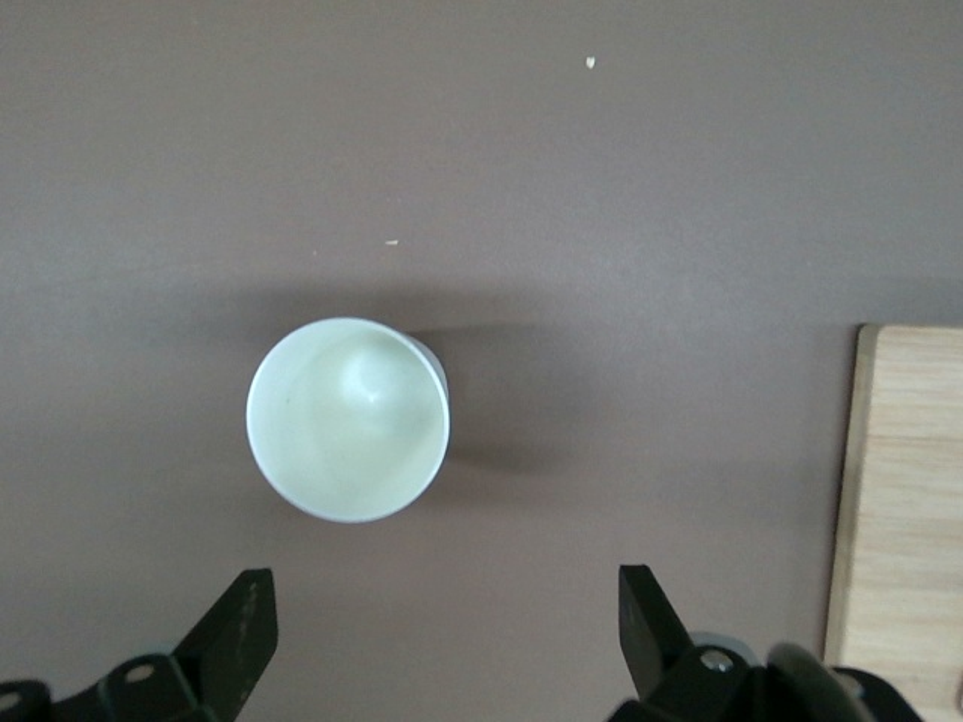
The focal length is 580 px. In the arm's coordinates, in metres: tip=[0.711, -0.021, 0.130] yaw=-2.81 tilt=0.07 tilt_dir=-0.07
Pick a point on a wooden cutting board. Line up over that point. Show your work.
Wooden cutting board: pixel (903, 512)
Spot straight below the gripper: (479, 457)
Gap right in the picture ≈ 0.202 m
Gap up in the picture ≈ -0.024 m
Picture right, in the arm's axes = (cos(yaw), sin(yaw)) = (cos(-2.81), sin(-2.81)) = (-0.946, -0.326)
Picture up, in the arm's axes = (-sin(yaw), cos(yaw)) = (0.326, -0.946)
Move = gap right × picture right + gap up × picture up = 0.202 × (-0.946, -0.326) + (-0.024) × (0.326, -0.946) = (-0.199, -0.043) m
New position = tip + move = (0.711, -0.021) + (-0.199, -0.043) = (0.512, -0.064) m
Distance to move = √((-0.199)² + (-0.043)²) = 0.204 m
Already lined up (within 0.02 m)? 0.204 ≥ 0.02, so no
